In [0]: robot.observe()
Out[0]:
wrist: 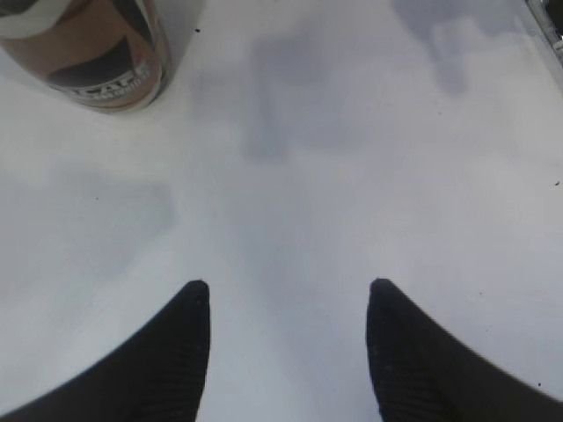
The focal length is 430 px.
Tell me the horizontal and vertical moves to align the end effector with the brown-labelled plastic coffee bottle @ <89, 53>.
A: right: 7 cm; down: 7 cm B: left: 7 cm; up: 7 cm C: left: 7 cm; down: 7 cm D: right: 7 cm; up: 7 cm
B: left: 7 cm; up: 7 cm
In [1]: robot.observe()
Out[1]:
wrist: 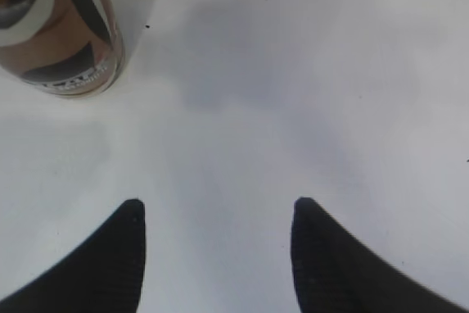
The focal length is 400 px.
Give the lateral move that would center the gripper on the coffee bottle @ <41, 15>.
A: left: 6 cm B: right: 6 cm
A: left: 6 cm
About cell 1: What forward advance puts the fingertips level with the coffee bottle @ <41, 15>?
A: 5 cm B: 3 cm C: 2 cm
B: 3 cm
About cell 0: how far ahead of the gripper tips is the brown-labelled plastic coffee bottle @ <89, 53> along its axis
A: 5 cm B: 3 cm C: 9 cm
A: 5 cm
